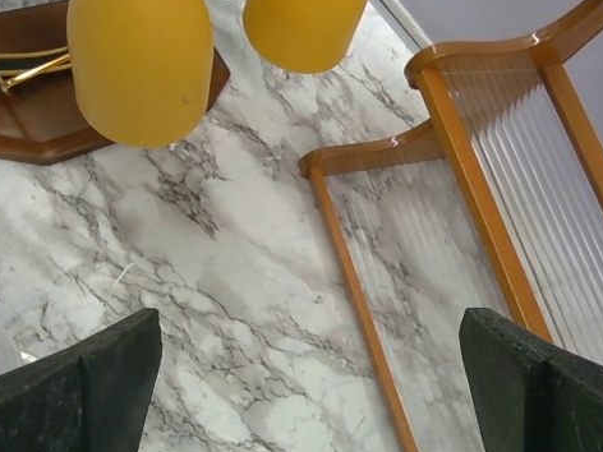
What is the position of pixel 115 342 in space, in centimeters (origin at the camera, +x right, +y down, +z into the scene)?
(-4.3, 2.7, 11.7)

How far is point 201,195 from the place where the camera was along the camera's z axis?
440 mm

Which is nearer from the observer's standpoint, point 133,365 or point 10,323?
point 133,365

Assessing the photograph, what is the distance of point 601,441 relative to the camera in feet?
0.229

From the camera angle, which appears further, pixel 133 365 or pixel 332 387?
pixel 332 387

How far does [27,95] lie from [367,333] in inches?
12.97

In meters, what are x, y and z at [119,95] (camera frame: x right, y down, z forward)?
(-0.098, -0.070, 0.281)

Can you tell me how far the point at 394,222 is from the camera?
1.602ft

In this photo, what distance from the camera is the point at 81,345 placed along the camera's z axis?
11.4cm

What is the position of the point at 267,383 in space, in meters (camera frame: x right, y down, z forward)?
(-0.027, 0.125, 0.396)

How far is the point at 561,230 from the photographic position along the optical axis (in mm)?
477

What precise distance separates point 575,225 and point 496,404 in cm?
39.8

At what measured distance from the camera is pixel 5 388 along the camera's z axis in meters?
0.088

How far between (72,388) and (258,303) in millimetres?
324

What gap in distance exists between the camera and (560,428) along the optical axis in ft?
0.271

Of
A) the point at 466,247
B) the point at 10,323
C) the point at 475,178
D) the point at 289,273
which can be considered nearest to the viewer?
the point at 475,178

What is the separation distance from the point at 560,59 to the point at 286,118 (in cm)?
24.5

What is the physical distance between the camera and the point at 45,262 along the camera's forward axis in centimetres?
38.3

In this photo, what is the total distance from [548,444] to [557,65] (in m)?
0.391

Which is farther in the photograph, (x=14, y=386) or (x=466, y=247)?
(x=466, y=247)

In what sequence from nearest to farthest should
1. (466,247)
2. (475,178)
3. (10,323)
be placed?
(475,178) < (10,323) < (466,247)

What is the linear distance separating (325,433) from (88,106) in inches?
11.39

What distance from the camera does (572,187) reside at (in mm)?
385
